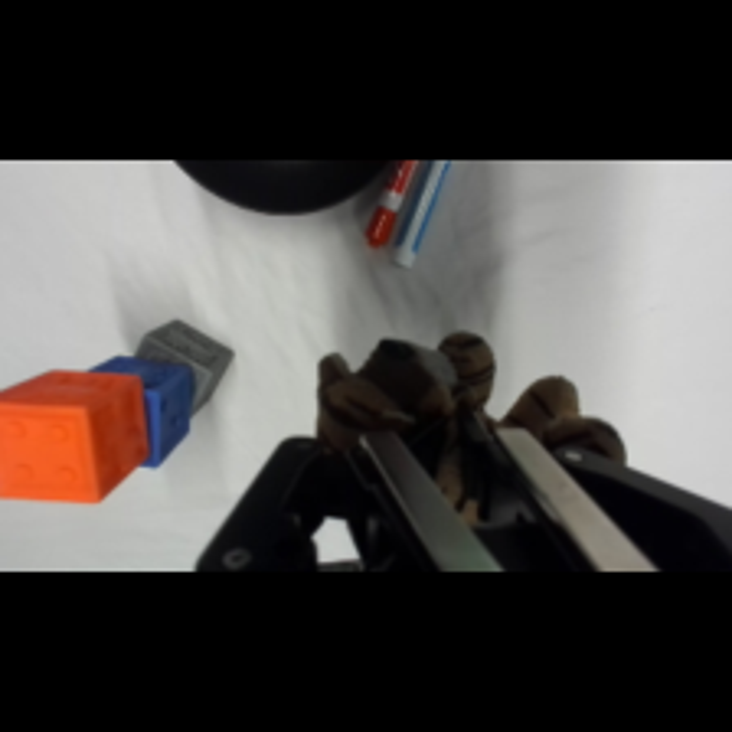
Q: Tell me how far into the scene the surface at 615,285 sits, measured from the camera. Use millimetres.
A: ~322 mm.
Q: What's the depth of the surface at 243,321 in this frame? Use millimetres.
A: ~333 mm.
Q: Which is closer: the surface at 557,354, the surface at 305,184?
A: The surface at 305,184.
